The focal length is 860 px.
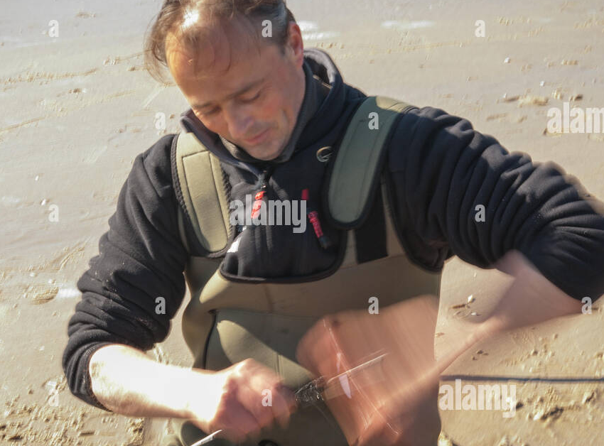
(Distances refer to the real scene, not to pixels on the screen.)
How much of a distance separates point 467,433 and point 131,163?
272cm

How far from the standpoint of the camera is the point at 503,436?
304 centimetres

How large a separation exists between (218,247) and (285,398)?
16.3 inches

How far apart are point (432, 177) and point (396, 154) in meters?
0.09

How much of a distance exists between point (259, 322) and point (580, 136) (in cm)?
350

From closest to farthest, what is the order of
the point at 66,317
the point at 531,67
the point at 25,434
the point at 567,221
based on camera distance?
the point at 567,221, the point at 25,434, the point at 66,317, the point at 531,67

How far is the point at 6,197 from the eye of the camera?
4841mm

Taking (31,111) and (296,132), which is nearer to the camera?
(296,132)

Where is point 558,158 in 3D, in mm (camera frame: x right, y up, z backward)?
(1382, 350, -4703)

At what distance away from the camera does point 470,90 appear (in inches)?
217

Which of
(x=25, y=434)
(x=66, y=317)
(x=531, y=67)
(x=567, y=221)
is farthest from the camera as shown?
(x=531, y=67)

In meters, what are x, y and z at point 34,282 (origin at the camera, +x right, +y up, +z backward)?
(-1.30, -0.29, -4.12)

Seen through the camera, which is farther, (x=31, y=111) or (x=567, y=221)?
(x=31, y=111)

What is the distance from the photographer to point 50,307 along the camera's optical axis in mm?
3926

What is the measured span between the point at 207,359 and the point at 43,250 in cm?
263

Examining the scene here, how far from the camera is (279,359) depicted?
1.90m

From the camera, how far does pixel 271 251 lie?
1.87m

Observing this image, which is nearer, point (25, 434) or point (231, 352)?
point (231, 352)

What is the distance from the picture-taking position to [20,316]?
3.87m

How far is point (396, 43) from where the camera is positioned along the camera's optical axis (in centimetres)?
625

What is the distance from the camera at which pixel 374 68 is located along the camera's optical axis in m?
5.92

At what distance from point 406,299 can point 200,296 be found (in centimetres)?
47

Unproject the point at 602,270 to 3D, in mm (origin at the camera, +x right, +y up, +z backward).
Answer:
(592, -95, -1711)
